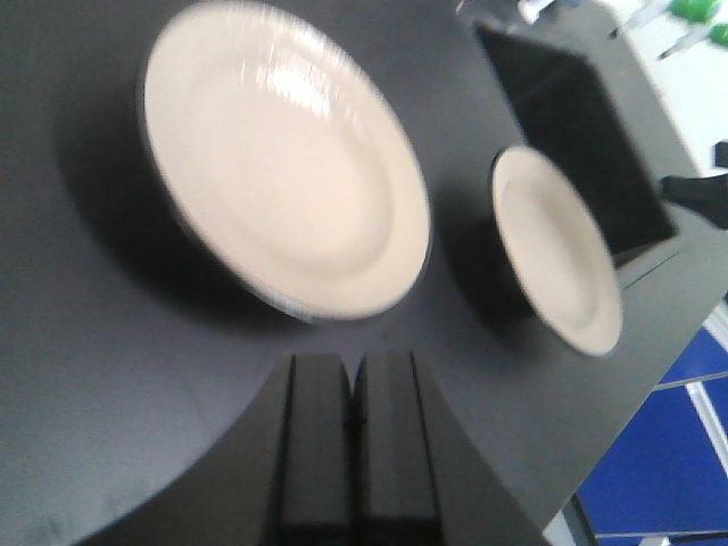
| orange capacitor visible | no |
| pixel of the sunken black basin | (575, 137) |
